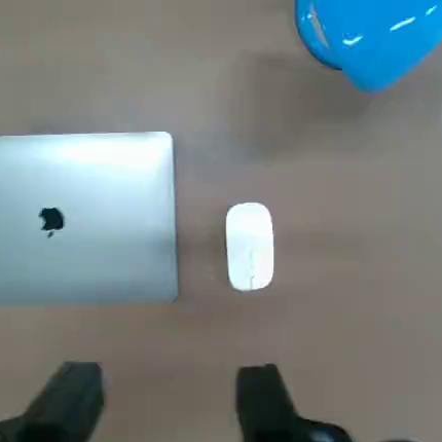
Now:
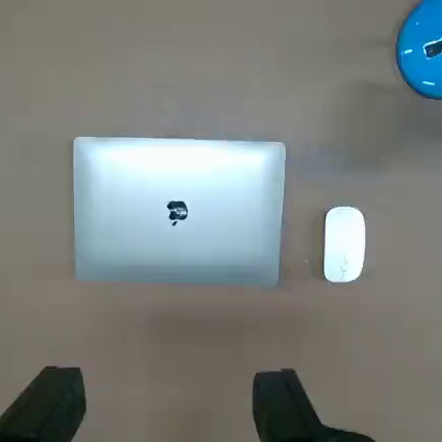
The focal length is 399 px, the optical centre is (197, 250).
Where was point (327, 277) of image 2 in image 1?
[234, 285]
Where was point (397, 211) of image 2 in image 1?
[309, 204]
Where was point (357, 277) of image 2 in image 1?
[268, 282]
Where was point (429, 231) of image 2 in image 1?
[348, 225]
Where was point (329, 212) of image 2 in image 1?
[230, 210]
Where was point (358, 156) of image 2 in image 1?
[259, 143]
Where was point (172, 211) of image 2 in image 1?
[45, 220]
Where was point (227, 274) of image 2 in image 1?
[118, 290]
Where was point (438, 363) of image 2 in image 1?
[368, 371]
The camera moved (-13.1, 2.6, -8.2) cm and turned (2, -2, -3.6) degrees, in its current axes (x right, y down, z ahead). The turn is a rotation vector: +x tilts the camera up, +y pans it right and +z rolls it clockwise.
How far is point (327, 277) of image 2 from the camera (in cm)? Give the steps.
Same point in image 1: (234, 285)
Lens distortion: small
Without the rotation = (234, 285) rotated by (-2, 2, 3.6) degrees = (246, 302)
Shift in x = 246 − 327 = -81 px
Pixels from centre = 246 − 197 = 49 px
Depth = (focal length × move right − pixels from centre × move ahead) / shift = (399 × (-13.1) − 49 × (-8.2)) / (-81) = (-5226.9 − (-401.8)) / (-81) = -4825.1 / (-81) = 59.6 cm
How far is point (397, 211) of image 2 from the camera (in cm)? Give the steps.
Same point in image 1: (309, 204)
Lens distortion: small
Without the rotation = (309, 204) rotated by (-2, 2, 3.6) degrees = (326, 225)
Shift in x = 326 − 397 = -71 px
Pixels from centre = 326 − 197 = 129 px
Depth = (focal length × move right − pixels from centre × move ahead) / shift = (399 × (-13.1) − 129 × (-8.2)) / (-71) = (-5226.9 − (-1057.8)) / (-71) = -4169.1 / (-71) = 58.7 cm
